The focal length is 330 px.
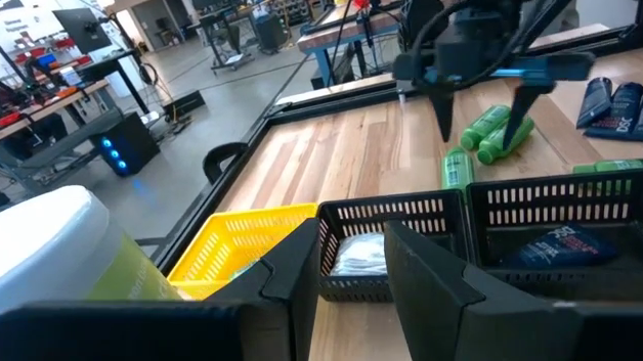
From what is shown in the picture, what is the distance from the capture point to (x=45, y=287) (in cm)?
14.8

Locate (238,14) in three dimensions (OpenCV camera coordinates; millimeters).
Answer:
(-1188, -2361, 4718)

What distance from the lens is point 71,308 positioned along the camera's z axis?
3.4 cm

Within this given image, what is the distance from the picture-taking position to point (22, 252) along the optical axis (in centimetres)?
15.2

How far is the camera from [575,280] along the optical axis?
24.5cm

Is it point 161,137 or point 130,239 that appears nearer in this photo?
point 130,239

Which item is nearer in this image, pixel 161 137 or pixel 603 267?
pixel 603 267

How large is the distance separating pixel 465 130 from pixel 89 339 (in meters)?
0.506

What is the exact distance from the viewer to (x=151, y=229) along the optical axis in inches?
94.37

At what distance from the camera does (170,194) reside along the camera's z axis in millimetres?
2746

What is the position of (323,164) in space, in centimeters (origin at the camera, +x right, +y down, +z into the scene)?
(0.3, -2.8, 57.0)

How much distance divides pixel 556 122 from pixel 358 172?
0.288 m

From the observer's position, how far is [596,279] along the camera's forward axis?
0.240 metres

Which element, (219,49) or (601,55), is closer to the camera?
(601,55)

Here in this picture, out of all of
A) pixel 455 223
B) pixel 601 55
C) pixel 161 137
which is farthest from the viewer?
pixel 161 137

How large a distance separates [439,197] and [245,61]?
5433 millimetres

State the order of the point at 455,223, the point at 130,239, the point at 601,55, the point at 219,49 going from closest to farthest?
the point at 130,239, the point at 455,223, the point at 601,55, the point at 219,49

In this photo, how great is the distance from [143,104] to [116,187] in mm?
1300

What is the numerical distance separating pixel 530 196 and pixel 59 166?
4561mm

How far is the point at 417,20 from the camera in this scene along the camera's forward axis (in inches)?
22.63

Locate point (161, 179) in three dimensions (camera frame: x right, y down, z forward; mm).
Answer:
(-1482, -9, 3068)

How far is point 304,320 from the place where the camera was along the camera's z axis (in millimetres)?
73

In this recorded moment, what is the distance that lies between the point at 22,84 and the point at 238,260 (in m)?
3.682
